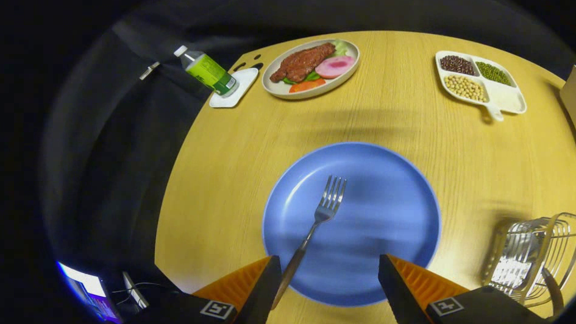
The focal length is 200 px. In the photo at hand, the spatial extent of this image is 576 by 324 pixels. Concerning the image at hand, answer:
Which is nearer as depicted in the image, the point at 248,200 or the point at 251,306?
the point at 251,306

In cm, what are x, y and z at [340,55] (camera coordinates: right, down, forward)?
(9.2, -25.6, 34.9)

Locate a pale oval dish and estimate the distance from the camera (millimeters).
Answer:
(309, 69), 340 millimeters

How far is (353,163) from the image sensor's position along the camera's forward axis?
23.2 cm

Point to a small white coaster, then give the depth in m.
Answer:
(236, 88), 0.461 m

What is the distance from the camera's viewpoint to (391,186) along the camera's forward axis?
0.200 meters

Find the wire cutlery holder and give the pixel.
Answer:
[536,258]

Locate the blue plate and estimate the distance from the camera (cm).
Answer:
[386,212], 19.1 cm

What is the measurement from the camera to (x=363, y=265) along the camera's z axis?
175 mm

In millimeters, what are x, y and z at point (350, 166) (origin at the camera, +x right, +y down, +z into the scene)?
(75, 6, 233)

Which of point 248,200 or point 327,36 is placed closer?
point 248,200

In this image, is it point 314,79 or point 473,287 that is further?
point 314,79

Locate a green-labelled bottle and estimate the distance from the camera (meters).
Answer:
(208, 71), 0.387 meters

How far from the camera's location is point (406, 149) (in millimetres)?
215

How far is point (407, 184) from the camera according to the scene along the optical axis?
18.9cm

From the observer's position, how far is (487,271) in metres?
0.096

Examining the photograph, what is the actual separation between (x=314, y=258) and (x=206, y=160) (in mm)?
313

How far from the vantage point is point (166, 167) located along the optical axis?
76.3 centimetres

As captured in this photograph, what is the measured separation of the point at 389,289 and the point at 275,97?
0.394 m

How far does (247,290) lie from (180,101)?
2.980ft

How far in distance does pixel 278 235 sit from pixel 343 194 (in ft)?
0.326

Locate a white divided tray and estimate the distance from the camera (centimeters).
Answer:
(481, 83), 17.7 centimeters

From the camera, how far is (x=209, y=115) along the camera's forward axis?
19.35 inches
